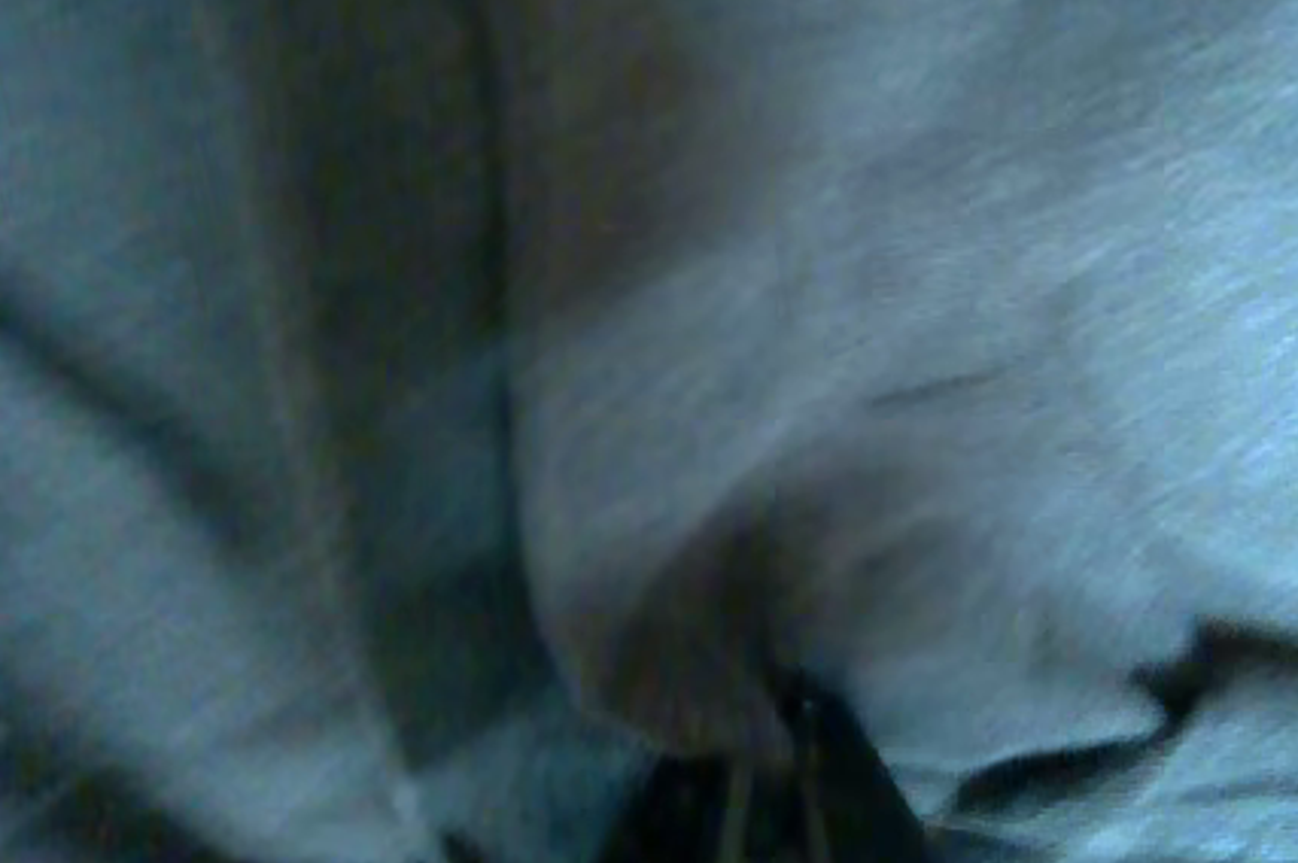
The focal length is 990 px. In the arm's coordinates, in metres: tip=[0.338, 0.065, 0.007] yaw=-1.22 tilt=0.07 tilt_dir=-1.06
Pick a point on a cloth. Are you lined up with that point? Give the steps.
Cloth: pixel (1083, 214)
Where the gripper would land: (762, 659)
Gap right in the picture ~ 0.028 m
Gap up in the picture ~ 0.048 m
Picture right, in the arm's axes = (cos(yaw), sin(yaw)) = (cos(-1.22), sin(-1.22)) = (0.344, -0.939)
Picture up, in the arm's axes = (-sin(yaw), cos(yaw)) = (0.939, 0.344)
Move = gap right * picture right + gap up * picture up = 0.028 * (0.344, -0.939) + 0.048 * (0.939, 0.344) = (0.055, -0.010) m
Target = tip + move = (0.338, 0.065) + (0.055, -0.010) = (0.393, 0.055) m
Distance to move = sqrt(0.055**2 + (-0.010)**2) = 0.056 m
Lined up (within 0.02 m)? 0.056 >= 0.02, so no
